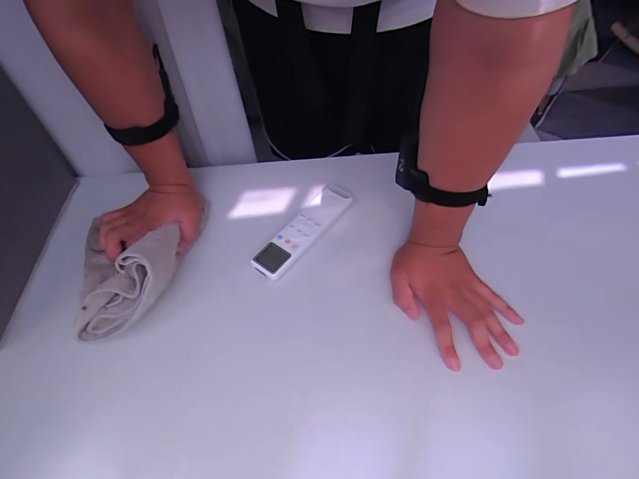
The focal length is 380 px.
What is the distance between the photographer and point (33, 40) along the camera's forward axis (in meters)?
0.469

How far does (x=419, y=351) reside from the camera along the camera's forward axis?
431mm

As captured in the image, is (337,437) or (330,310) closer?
(337,437)

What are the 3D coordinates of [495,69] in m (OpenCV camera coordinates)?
(0.130, -0.125, 0.276)

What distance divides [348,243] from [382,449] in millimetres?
254

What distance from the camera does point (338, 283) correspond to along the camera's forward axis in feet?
1.623

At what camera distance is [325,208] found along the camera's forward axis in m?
0.536

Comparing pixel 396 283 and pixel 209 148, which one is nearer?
pixel 396 283

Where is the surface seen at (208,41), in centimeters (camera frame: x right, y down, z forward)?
(-16.0, -28.6, 54.3)

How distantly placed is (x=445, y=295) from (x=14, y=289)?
1.732 feet

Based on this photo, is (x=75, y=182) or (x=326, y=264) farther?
(x=75, y=182)

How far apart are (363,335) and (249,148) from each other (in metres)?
0.436

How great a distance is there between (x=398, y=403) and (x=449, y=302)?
12.4 centimetres

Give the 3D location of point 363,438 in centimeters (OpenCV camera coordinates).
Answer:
(4.4, 20.2, 38.3)

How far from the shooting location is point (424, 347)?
0.432 m

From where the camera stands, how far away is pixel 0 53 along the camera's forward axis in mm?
461

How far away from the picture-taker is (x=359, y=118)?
0.589 meters

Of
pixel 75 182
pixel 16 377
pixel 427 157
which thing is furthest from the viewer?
pixel 75 182

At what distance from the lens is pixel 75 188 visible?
60.4cm

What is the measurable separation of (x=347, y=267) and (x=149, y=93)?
0.315 metres

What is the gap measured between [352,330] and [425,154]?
0.224m

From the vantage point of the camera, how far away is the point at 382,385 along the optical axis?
0.416m

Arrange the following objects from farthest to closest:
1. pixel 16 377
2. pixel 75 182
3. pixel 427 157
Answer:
1. pixel 75 182
2. pixel 16 377
3. pixel 427 157
